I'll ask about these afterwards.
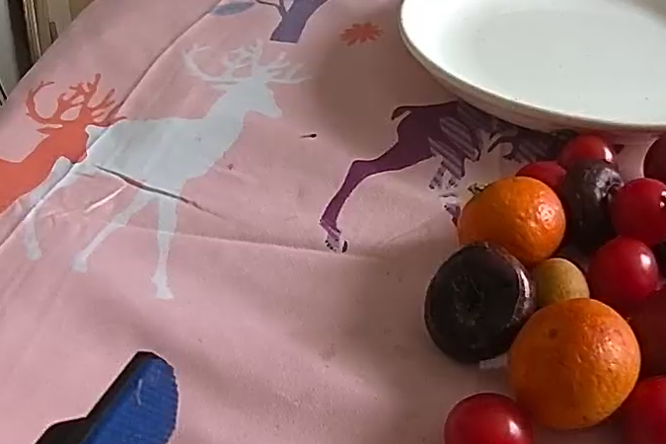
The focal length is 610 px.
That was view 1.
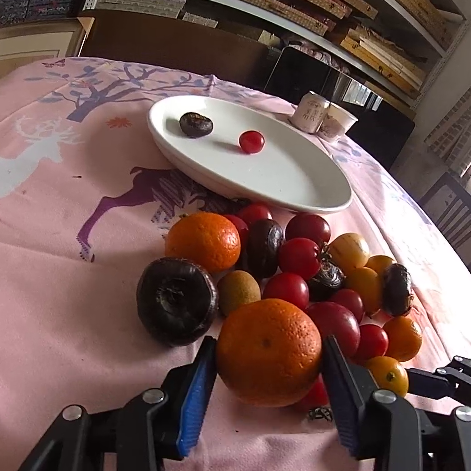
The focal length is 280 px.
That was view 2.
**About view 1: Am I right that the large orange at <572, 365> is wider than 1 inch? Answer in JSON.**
{"result": true}

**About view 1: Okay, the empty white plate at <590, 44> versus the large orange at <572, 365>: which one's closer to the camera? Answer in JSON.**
{"result": "large orange"}

